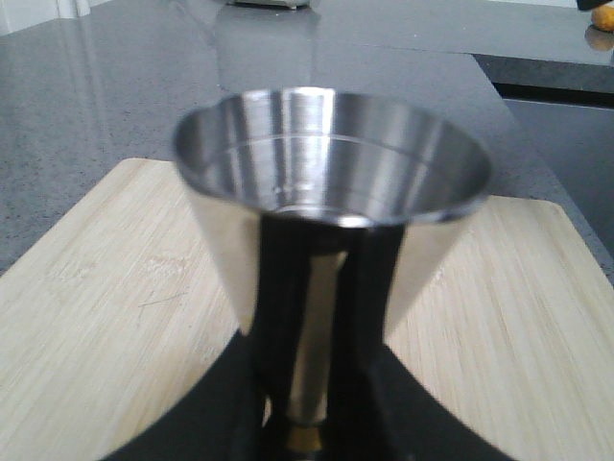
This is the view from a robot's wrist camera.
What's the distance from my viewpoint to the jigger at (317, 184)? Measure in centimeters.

9.6

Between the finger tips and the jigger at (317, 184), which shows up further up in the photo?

the jigger at (317, 184)

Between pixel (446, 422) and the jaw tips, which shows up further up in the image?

the jaw tips

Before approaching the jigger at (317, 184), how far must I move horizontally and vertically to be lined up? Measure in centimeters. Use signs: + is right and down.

0.2, -4.3

